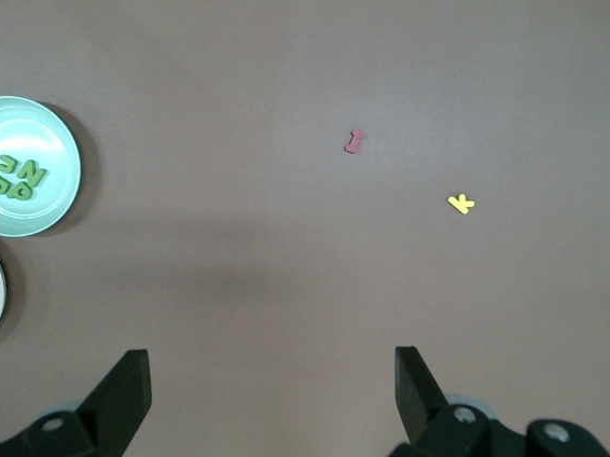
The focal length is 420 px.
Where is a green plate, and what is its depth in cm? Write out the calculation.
Location: (16, 160)
Edge pixels: (17, 97), (17, 236)
Apparent span = 236 − 97 = 139 px
Actual span ≈ 19.8 cm
Distance from the camera = focal length × actual span ÷ apparent span = 420 × 19.8 ÷ 139 = 59.8 cm
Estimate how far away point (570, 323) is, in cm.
61.1
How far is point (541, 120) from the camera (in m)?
0.59
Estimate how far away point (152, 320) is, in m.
0.62
